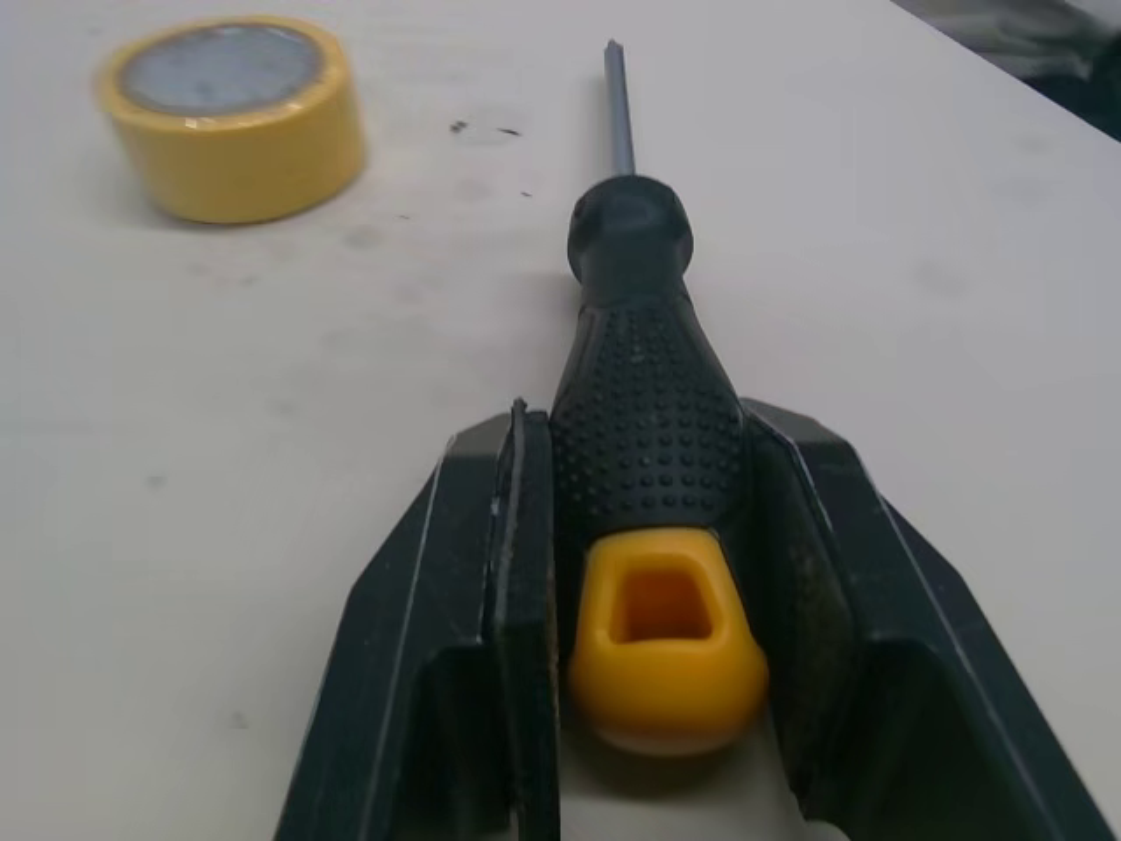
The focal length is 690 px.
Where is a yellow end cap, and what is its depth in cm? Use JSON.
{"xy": [668, 670], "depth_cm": 6.8}
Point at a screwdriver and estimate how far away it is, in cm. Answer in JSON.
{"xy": [652, 459], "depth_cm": 8.0}
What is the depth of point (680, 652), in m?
0.069
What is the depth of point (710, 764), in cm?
8.1
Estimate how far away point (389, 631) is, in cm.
5.8
